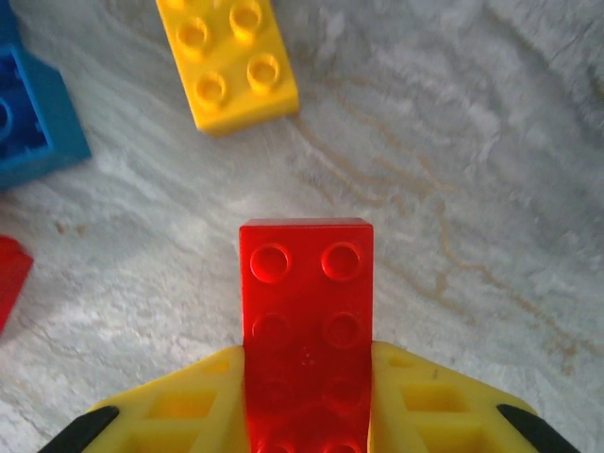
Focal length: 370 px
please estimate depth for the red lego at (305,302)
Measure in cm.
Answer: 8.2 centimetres
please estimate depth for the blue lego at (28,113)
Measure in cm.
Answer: 11.1 centimetres
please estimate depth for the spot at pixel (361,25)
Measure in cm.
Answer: 12.5 centimetres
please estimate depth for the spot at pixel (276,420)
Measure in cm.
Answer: 8.4 centimetres
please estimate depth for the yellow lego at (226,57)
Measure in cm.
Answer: 10.7 centimetres
